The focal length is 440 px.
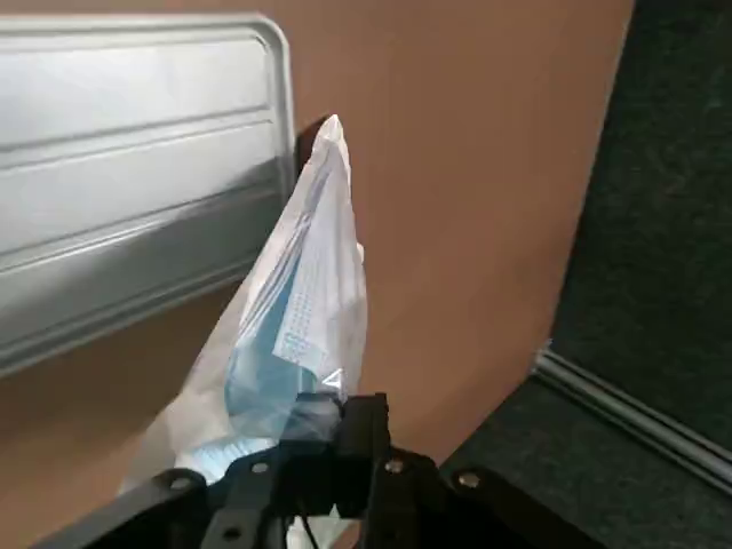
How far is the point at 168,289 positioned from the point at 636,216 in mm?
630

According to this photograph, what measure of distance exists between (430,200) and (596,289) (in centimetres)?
46.6

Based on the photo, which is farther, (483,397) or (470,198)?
(483,397)

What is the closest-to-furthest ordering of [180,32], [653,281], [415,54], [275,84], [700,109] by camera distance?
[180,32] → [275,84] → [415,54] → [700,109] → [653,281]

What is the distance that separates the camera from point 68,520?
0.876 feet

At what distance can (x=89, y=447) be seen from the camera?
0.257 m

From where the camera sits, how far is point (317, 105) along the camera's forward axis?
27.0 centimetres

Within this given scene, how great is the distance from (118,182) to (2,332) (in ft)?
0.281

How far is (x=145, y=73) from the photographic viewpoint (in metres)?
0.198

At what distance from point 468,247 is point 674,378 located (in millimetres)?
480

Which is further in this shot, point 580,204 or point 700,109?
point 580,204

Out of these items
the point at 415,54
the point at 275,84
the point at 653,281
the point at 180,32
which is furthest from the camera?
the point at 653,281

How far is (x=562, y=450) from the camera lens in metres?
0.737

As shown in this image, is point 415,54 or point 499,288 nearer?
point 415,54

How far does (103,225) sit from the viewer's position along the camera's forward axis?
21.2 centimetres

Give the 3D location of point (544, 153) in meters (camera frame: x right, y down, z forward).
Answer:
(0.203, -0.145, 0.510)

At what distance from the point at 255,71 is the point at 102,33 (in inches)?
2.84

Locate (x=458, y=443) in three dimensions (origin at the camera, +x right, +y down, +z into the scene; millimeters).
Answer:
(144, 267, 717)

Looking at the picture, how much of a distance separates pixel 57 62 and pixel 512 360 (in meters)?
0.708

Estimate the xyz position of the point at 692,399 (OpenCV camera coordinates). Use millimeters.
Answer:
(511, 191, 693)

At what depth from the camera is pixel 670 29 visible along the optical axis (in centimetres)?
50.8

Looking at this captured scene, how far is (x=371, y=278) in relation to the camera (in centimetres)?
37.8

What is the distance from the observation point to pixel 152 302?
0.245 meters
